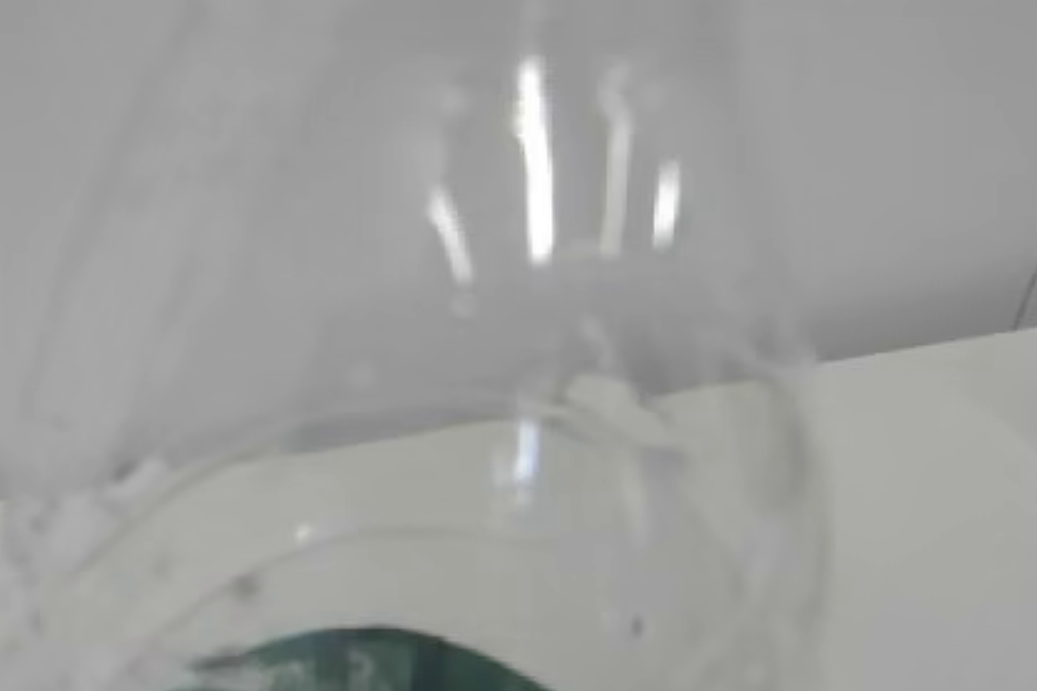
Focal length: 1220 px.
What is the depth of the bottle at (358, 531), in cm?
30.4
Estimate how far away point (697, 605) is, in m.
0.28
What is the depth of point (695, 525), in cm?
31.3
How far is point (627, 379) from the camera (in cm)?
37.3
